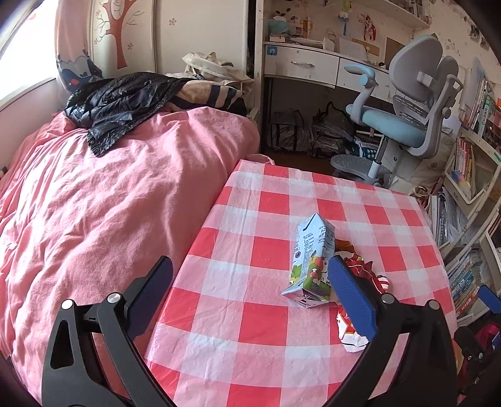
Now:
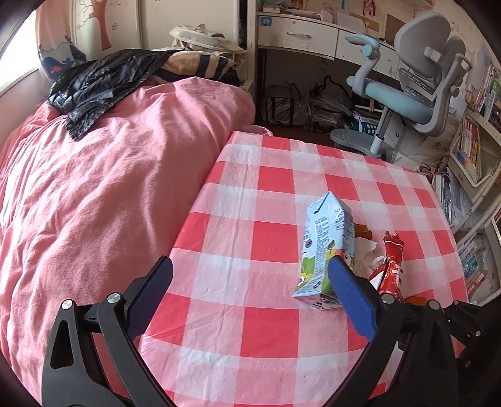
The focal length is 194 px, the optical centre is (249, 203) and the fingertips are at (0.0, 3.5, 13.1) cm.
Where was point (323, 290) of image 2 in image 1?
[305, 286]
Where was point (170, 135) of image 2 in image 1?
[185, 161]
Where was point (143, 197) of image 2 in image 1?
[164, 212]
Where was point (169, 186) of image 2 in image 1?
[185, 205]
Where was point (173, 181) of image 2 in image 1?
[188, 201]
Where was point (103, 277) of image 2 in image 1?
[128, 273]
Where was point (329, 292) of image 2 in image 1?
[309, 288]
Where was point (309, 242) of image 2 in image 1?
[298, 254]
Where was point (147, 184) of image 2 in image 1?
[167, 202]
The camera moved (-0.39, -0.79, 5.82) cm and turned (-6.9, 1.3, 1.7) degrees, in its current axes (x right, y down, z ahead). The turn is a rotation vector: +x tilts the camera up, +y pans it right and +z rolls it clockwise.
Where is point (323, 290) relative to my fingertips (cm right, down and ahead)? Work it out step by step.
In image 1: (305, 286)
Lens distortion: large, but it mostly cancels out here
Without the rotation = (305, 286) rotated by (6.9, -1.3, -1.7) degrees = (300, 258)
Disparity in y = 258 - 290 = -32 px
Pixels from centre = 258 - 203 = 55 px
Depth = (focal length * move down - pixels from centre * move ahead) / disparity = (194 * (-0.79) - 55 * 5.82) / (-32) = (-153.26 - 320.1) / (-32) = -473.36 / (-32) = 14.8 cm
Right of the camera: about 6.6 cm
Down from the camera: about 7.6 cm
From the fingertips = (right, down, depth) - fingertips = (6.6, 7.6, 14.8) - (0.0, 3.5, 13.1) = (6.6, 4.1, 1.7) cm
Is that point where the fingertips would close? no
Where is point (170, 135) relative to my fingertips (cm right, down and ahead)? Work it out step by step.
In image 1: (185, 161)
Lens distortion: too large to triangulate
Estimated depth: about 29.6 cm
Right of the camera: about -13.5 cm
Down from the camera: about -11.7 cm
From the fingertips = (right, down, depth) - fingertips = (-13.5, -11.7, 29.6) - (0.0, 3.5, 13.1) = (-13.5, -15.2, 16.5) cm
Is that point where the fingertips would close? no
